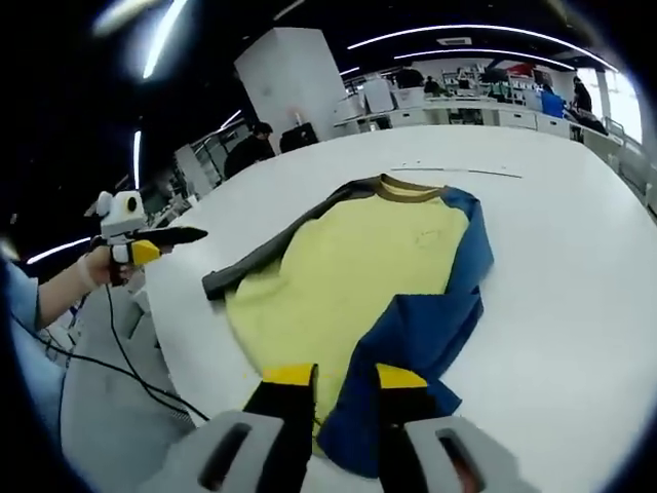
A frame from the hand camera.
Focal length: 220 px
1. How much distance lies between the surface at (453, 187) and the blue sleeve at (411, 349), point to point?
27.6 centimetres.
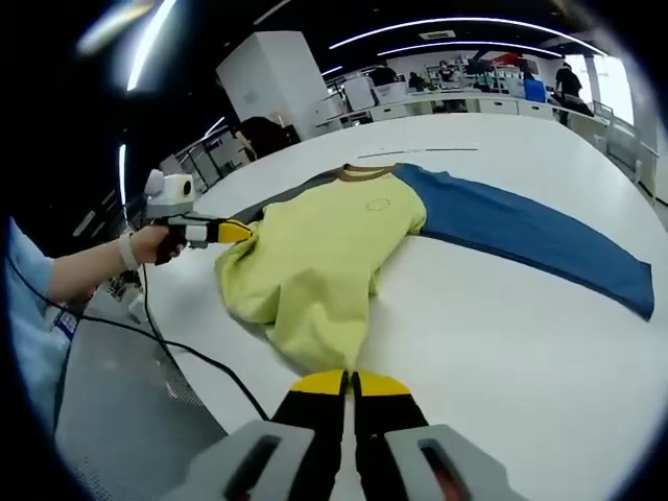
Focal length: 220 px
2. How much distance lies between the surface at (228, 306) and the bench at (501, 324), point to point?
27.3 centimetres.
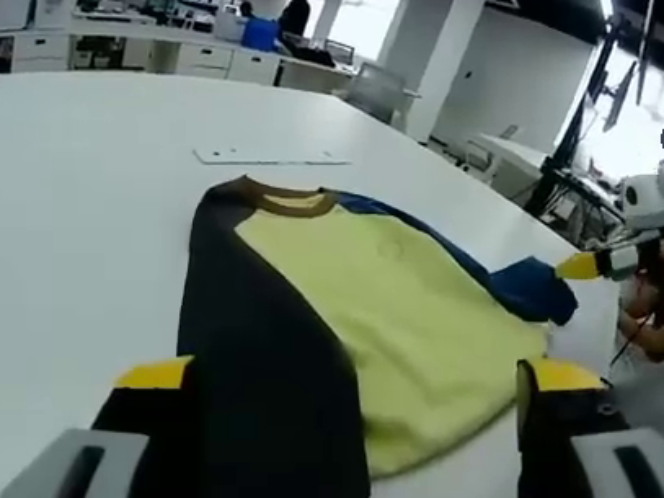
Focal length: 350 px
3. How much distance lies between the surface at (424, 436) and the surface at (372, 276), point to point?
18.5 centimetres.
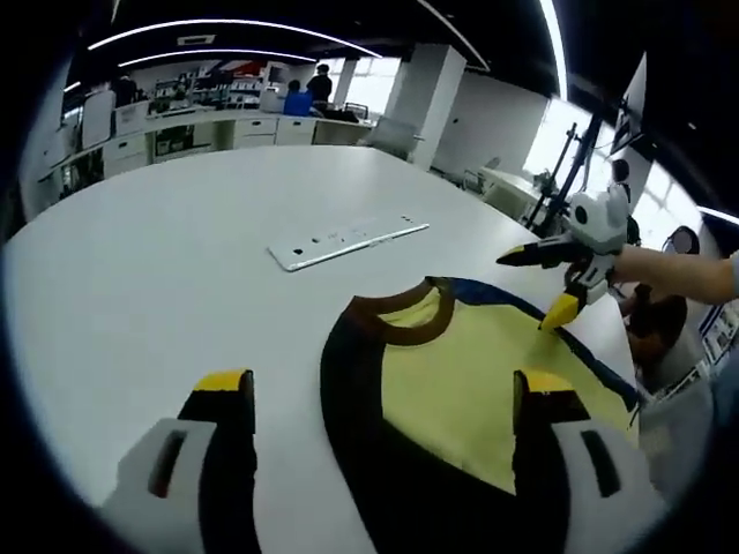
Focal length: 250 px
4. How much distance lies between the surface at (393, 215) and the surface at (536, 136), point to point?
473.7 centimetres.
